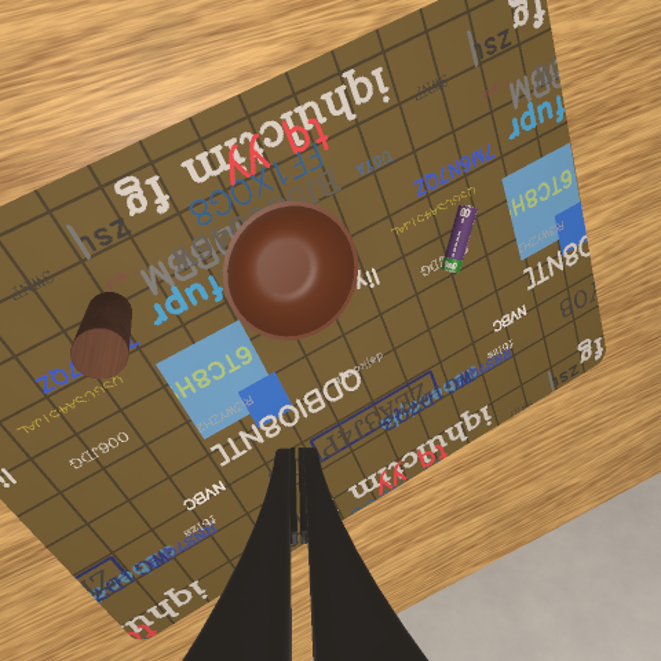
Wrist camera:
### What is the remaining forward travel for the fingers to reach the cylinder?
10.4 centimeters

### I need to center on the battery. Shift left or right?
Right

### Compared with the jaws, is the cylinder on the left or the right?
Left

